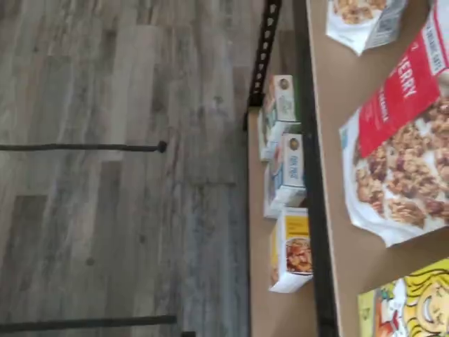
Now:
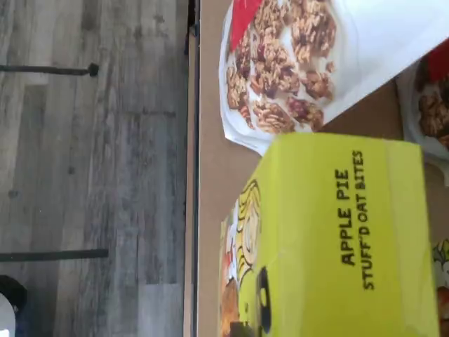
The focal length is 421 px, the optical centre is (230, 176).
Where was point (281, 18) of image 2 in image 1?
[424, 144]
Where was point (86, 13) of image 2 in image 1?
[155, 97]
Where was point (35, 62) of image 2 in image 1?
[110, 141]
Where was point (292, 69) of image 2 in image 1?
[433, 180]
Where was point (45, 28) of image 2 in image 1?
[120, 111]
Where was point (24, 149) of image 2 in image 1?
[100, 219]
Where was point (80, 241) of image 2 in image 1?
[150, 308]
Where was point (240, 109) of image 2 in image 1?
[371, 203]
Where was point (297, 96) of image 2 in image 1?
[435, 198]
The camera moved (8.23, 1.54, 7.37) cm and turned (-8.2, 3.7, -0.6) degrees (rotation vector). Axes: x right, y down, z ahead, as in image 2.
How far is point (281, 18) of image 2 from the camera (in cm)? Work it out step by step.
Match in image 1: (424, 144)
Lens distortion: small
Without the rotation = (424, 144) rotated by (8.2, -3.7, 0.6) degrees = (396, 86)
Disparity in x = 396 - 281 = 115 px
Pixels from centre = 396 - 230 = 166 px
Depth = (focal length * move right - pixels from centre * move ahead) / disparity = (421 * 8.23 - 166 * 7.37) / 115 = (3464.83 - 1223.42) / 115 = 2241.41 / 115 = 19.5 cm
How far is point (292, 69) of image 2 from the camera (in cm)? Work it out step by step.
Match in image 1: (433, 180)
Lens distortion: small
Without the rotation = (433, 180) rotated by (8.2, -3.7, 0.6) degrees = (402, 122)
Disparity in x = 402 - 292 = 110 px
Pixels from centre = 402 - 230 = 172 px
Depth = (focal length * move right - pixels from centre * move ahead) / disparity = (421 * 8.23 - 172 * 7.37) / 110 = (3464.83 - 1267.64) / 110 = 2197.19 / 110 = 20.0 cm
